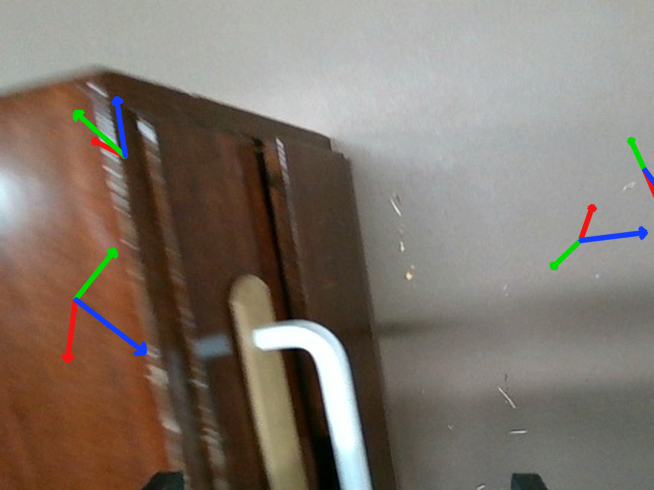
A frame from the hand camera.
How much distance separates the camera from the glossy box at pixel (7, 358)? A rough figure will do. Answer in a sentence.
That's 18 centimetres.
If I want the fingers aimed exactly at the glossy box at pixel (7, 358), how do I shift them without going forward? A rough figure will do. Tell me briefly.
Roughly 11 centimetres left and 3 centimetres up.
